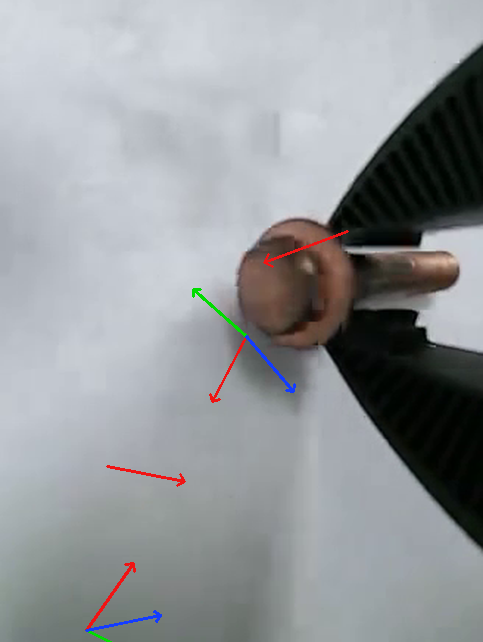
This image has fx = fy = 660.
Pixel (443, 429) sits 3.9 inches from the camera.
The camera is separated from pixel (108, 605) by 4.2 inches.
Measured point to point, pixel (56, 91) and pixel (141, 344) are 1.7 inches apart.
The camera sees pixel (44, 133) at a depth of 3.9 inches.
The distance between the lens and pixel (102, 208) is 4.1 inches.
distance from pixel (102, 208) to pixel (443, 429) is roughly 2.5 inches
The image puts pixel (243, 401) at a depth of 4.9 inches.
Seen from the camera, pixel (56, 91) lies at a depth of 4.0 inches.
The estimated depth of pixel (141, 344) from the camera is 4.3 inches.
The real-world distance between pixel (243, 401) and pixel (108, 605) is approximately 1.6 inches.
